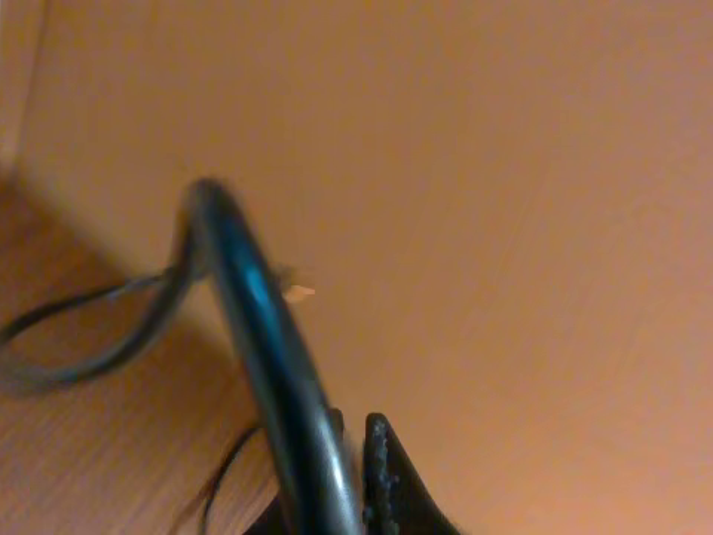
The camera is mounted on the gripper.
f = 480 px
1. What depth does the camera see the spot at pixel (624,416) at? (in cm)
~37.8 centimetres
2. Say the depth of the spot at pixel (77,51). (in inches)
~15.1 inches
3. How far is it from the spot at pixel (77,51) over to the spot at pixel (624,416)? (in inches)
~20.7 inches
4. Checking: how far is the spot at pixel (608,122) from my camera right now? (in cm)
~28.0 centimetres
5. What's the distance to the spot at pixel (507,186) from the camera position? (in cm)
~32.0 centimetres
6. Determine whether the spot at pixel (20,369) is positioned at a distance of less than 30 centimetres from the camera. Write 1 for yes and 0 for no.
0
